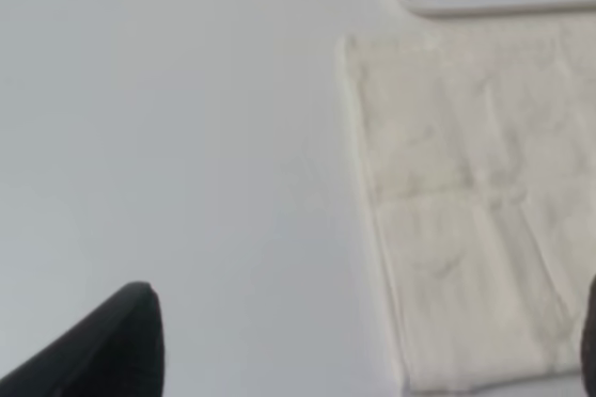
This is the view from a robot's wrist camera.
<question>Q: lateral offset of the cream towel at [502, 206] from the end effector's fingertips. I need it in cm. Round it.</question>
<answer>Right: 10 cm</answer>
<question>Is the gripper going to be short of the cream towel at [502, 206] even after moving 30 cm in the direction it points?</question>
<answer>No</answer>
